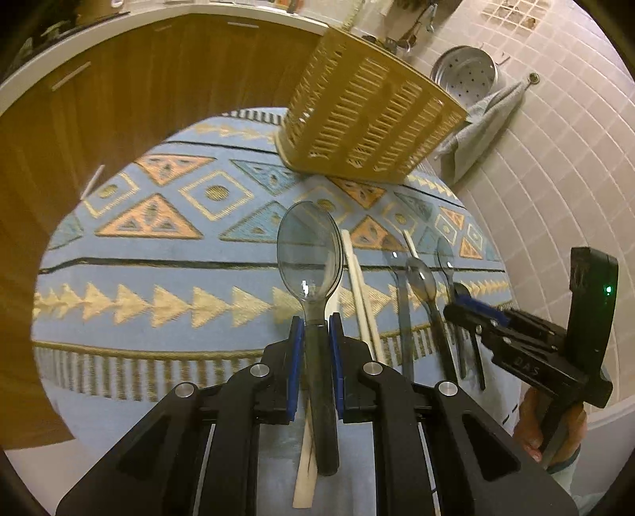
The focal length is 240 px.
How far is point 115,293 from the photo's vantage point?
11.8 cm

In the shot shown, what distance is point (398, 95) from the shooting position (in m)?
0.173

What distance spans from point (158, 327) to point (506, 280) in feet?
1.721

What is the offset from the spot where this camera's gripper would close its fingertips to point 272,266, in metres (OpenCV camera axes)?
(-0.033, -0.032, 0.049)

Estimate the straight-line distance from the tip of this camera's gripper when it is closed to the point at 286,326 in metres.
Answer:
0.039

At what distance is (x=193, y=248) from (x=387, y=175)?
24.3 cm

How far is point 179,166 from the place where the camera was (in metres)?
0.182

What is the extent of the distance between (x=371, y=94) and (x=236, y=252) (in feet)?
0.567

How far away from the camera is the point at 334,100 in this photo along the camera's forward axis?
6.78 inches

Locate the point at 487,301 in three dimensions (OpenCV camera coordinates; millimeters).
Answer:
(253, 58, 298)

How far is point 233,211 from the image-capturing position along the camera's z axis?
0.186 metres

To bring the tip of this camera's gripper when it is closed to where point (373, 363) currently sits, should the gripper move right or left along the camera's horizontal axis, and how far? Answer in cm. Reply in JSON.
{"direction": "right", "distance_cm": 2.0}

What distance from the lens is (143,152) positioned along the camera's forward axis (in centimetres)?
77.0

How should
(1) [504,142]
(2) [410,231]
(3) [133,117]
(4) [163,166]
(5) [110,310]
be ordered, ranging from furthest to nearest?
(3) [133,117] → (1) [504,142] → (2) [410,231] → (4) [163,166] → (5) [110,310]

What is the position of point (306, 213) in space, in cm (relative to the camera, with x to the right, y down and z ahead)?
(-0.8, -3.4, 16.4)

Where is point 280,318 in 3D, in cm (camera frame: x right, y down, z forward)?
(-2.6, 3.8, 16.3)

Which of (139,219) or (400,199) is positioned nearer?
(139,219)

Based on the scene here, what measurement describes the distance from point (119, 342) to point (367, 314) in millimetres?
184

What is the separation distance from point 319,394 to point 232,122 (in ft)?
0.919

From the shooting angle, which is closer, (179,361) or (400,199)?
(179,361)

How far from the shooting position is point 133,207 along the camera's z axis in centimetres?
14.7

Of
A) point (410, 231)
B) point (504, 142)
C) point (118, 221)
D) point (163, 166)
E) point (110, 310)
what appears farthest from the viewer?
point (504, 142)

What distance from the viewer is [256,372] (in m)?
0.075

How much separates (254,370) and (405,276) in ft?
0.644

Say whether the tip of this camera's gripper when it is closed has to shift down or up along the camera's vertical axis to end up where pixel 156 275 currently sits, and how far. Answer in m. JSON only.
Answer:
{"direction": "up", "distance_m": 0.027}

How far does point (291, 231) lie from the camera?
156mm
